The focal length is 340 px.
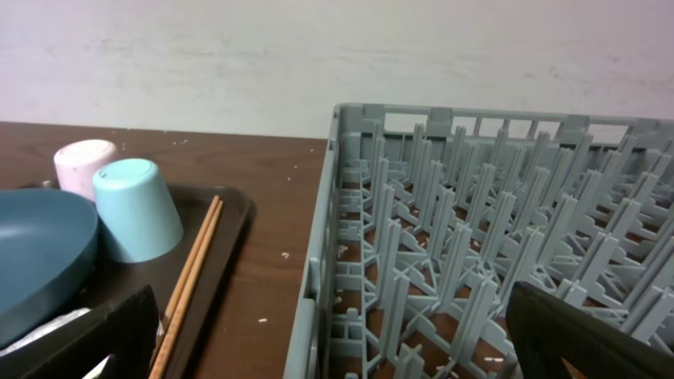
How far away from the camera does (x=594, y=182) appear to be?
339mm

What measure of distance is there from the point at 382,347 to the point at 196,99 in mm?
518

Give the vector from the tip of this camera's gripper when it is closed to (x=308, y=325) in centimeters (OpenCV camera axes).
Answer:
(-1.2, 3.2, 7.1)

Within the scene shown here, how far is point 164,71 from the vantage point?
57.2 cm

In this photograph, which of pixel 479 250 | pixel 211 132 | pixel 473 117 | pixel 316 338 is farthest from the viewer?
pixel 211 132

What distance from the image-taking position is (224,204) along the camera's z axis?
1.372ft

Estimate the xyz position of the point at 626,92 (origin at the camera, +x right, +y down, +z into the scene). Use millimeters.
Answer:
(459, -151, 532)

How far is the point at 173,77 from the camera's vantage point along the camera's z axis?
1.889 feet

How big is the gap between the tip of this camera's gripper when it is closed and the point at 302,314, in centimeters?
8.3

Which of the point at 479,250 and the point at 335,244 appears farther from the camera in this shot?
the point at 479,250

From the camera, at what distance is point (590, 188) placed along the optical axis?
345 mm

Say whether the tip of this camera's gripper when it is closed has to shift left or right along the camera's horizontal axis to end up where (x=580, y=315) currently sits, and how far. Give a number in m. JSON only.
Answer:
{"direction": "right", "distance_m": 0.050}

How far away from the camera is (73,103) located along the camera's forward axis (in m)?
0.61

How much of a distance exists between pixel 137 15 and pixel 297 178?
367 mm

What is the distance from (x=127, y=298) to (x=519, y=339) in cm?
9.7

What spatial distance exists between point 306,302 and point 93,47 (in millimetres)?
618

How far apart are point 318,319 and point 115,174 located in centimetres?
24.7

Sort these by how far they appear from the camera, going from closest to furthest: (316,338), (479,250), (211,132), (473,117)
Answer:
(316,338) → (479,250) → (473,117) → (211,132)

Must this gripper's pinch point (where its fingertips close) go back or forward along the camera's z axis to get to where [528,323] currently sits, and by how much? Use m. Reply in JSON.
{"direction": "back", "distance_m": 0.021}

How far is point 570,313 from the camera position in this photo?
0.227ft

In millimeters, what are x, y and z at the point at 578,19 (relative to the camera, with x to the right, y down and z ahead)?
(356, -245, 492)

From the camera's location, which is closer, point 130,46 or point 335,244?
point 335,244

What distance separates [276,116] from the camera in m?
0.60

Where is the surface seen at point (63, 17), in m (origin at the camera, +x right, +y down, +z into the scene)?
(-0.431, -0.272, 0.540)

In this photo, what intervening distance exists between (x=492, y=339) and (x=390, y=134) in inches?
11.88

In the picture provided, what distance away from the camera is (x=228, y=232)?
1.218ft

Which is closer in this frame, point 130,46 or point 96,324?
point 96,324
